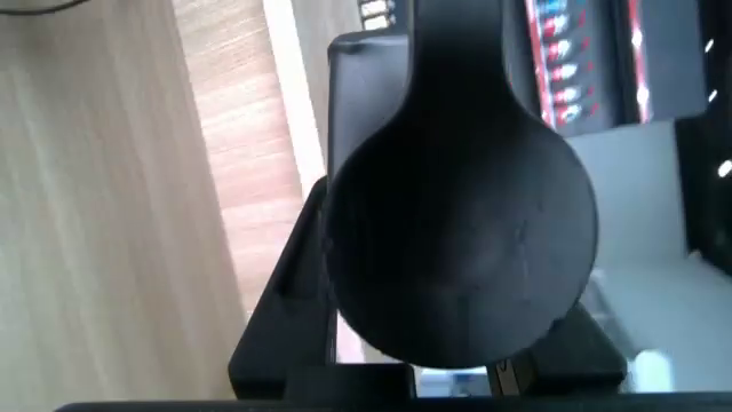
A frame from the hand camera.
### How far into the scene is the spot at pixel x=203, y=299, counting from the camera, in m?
Approximately 0.526 m.

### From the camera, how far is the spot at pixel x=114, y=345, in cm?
Approximately 40.5 cm.

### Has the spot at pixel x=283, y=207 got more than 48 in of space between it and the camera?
No.

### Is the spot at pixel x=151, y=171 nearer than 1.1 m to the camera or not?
Yes.

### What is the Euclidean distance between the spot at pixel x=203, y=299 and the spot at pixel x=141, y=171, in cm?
Approximately 19.2 cm.

